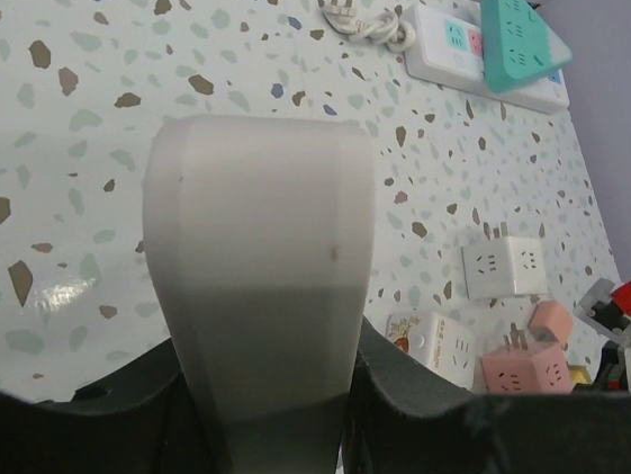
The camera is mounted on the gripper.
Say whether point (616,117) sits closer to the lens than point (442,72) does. no
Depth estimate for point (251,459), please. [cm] 9.5 centimetres
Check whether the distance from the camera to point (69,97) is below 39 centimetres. yes
